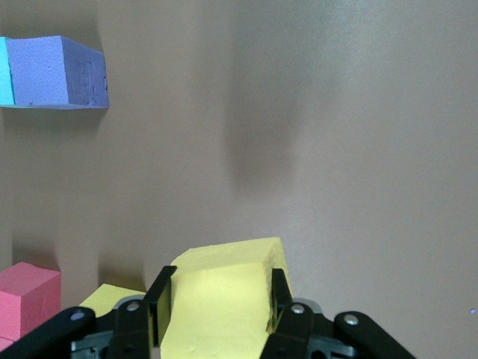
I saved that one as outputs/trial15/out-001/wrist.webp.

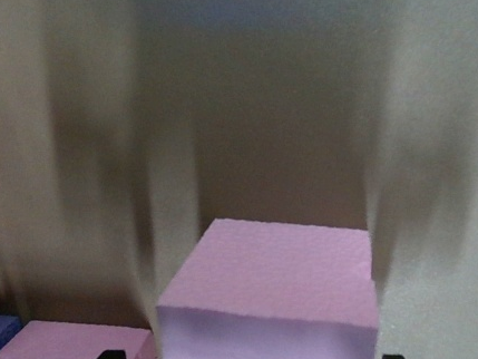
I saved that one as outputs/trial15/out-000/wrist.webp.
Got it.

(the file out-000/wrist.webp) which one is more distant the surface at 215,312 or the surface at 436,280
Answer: the surface at 436,280
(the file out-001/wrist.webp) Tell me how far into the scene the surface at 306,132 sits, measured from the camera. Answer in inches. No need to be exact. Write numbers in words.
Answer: twelve inches
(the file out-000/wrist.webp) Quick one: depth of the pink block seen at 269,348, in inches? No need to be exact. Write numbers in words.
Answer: four inches
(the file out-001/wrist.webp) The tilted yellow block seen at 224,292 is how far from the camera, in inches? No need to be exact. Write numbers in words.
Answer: five inches
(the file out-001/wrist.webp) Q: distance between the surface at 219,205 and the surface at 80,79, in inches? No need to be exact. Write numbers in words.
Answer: seven inches
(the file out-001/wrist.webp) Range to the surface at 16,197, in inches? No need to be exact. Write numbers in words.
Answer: fourteen inches
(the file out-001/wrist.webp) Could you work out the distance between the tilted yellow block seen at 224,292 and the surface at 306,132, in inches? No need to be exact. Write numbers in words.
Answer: eight inches
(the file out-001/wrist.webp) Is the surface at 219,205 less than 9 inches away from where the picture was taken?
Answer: no
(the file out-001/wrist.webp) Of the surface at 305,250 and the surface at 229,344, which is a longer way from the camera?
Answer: the surface at 305,250
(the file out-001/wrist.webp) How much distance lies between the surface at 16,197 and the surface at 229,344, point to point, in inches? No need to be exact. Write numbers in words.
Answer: fifteen inches
